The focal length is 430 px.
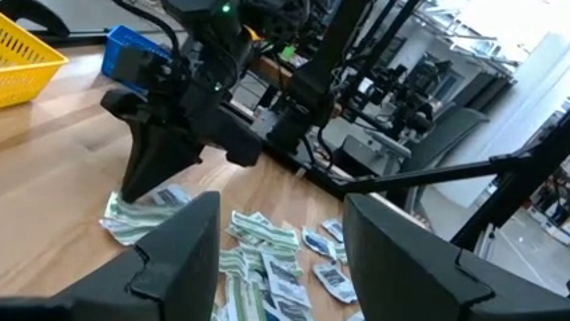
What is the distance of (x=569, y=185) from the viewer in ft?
13.702

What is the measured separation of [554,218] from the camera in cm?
424.4

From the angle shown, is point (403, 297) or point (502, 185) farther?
point (502, 185)

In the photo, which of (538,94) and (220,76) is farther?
(538,94)

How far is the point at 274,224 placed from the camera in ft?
1.800

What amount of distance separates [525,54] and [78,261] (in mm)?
4618

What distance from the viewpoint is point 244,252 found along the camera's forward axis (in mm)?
445

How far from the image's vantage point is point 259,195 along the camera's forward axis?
591 millimetres

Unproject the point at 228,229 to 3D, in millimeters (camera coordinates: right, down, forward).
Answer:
(-62, 74, 469)

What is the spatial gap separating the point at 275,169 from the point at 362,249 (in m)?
0.622

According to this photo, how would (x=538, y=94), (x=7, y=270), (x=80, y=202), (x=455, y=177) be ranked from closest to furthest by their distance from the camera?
1. (x=7, y=270)
2. (x=80, y=202)
3. (x=455, y=177)
4. (x=538, y=94)

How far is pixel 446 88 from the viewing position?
3684 mm

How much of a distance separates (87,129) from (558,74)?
4.044m

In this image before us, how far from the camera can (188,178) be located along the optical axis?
51.4 centimetres

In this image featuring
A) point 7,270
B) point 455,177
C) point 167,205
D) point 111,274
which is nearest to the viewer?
point 111,274

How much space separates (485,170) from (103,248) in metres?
0.623

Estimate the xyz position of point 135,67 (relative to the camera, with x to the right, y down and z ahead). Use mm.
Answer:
(-130, -81, 363)

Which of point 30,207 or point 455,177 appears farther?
point 455,177

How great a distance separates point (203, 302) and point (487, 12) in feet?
15.532

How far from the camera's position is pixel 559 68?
11.993ft

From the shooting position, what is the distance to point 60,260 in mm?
298

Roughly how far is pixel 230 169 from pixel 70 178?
0.259 metres

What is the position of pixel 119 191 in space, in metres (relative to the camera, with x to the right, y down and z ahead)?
(-0.160, 0.030, 0.406)
